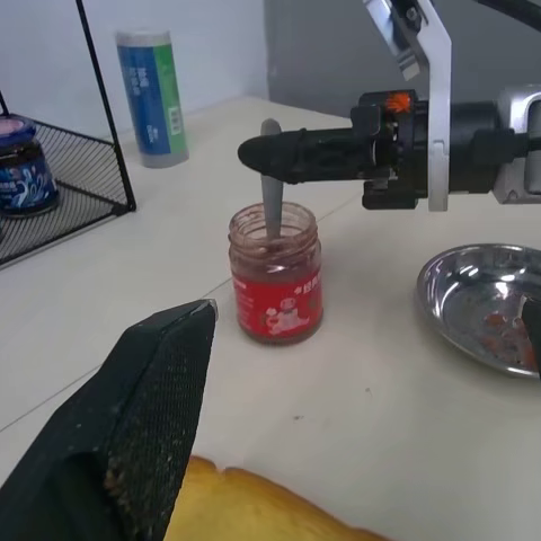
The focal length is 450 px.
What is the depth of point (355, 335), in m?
0.30
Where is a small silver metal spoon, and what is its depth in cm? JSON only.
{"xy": [273, 196], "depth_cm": 25.9}
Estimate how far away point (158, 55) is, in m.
0.47
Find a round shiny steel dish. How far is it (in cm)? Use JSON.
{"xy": [513, 304], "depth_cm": 32.0}
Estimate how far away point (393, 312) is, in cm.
31.7
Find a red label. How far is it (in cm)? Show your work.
Position in the image: (277, 307)
Edge pixels: (238, 308), (321, 302)
Apparent size = sqrt((321 - 238)^2 + (308 - 302)^2) = 83 px
Physical size ≈ 5.2 cm
Distance = focal length * physical size / apparent size = 450 * 5.2 / 83 = 28.2 cm
